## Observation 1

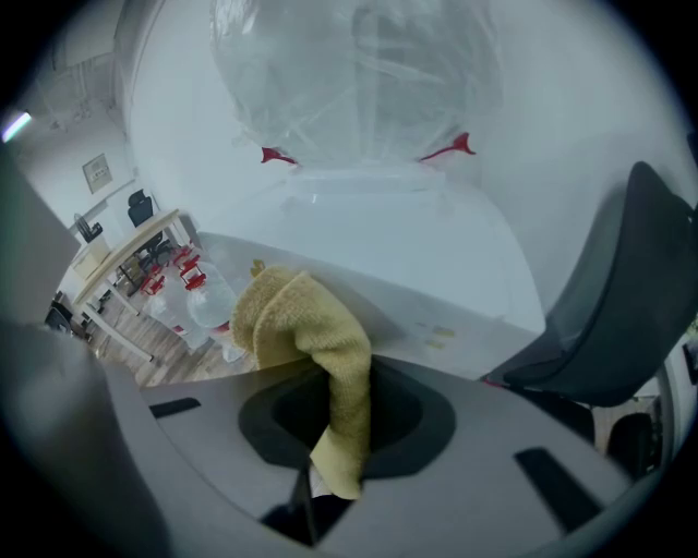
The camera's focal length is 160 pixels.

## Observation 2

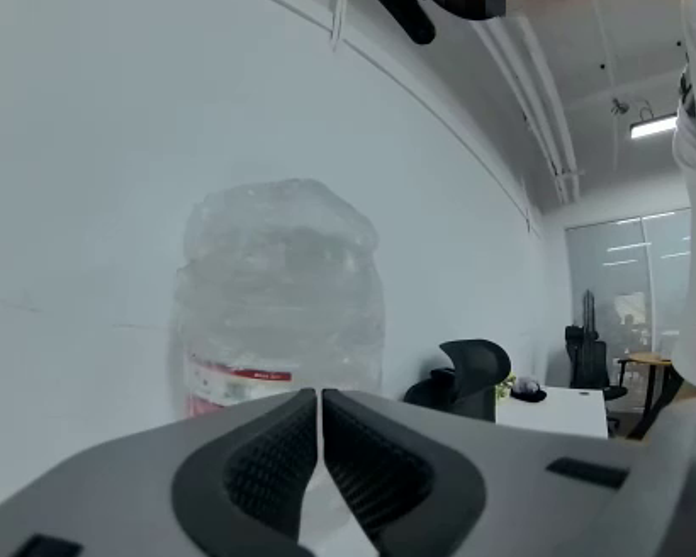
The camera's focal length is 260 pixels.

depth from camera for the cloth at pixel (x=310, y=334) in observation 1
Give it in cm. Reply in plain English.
Depth: 8 centimeters.

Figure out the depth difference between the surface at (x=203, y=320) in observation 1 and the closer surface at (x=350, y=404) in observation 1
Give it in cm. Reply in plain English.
56 centimeters, approximately.

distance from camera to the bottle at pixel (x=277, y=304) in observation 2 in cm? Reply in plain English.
22 centimeters or so.

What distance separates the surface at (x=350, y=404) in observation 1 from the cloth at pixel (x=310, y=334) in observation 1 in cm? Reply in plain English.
Looks like 5 centimeters.

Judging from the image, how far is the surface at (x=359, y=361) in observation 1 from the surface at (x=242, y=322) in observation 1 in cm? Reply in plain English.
It comes to 7 centimeters.

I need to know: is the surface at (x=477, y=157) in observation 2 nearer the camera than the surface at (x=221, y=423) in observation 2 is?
No.

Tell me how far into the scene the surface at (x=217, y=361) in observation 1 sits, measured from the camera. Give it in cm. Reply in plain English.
The camera is 79 centimeters from the surface at (x=217, y=361) in observation 1.

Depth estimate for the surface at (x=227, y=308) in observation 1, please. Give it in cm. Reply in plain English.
I'd estimate 72 centimeters.

